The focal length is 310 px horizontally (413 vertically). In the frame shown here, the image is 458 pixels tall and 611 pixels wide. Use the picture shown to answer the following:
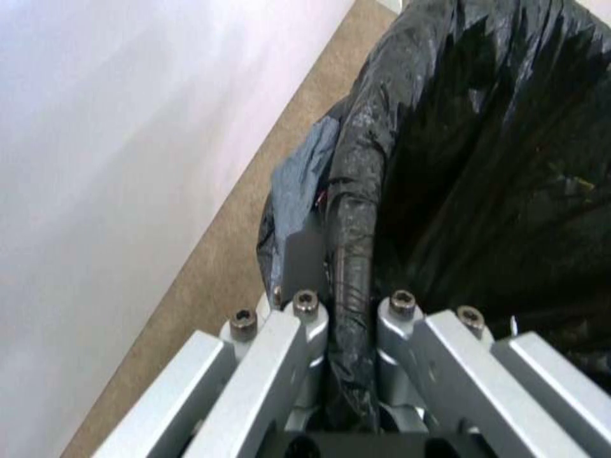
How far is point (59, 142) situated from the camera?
212mm

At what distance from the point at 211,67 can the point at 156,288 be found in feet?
0.790

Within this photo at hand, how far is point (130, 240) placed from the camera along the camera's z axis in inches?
13.29

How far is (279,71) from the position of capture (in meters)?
0.588

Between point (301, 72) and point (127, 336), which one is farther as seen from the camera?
point (301, 72)

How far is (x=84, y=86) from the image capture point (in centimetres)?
21.4

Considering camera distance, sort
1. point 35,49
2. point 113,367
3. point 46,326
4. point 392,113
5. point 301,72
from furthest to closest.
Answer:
point 301,72
point 113,367
point 46,326
point 35,49
point 392,113

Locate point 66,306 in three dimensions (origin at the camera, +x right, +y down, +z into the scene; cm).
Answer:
(-21.8, 5.4, 28.3)

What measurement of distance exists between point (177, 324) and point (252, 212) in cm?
19.2

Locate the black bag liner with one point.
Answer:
(445, 158)

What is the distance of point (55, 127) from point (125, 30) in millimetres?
72

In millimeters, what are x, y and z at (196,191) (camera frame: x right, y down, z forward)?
(-154, -39, 447)

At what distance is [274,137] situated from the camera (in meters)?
0.665

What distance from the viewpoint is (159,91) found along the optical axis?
291mm

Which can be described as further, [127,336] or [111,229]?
[127,336]

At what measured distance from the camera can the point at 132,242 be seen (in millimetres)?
344

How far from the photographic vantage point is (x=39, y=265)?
0.774ft

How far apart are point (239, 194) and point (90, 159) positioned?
0.341 meters
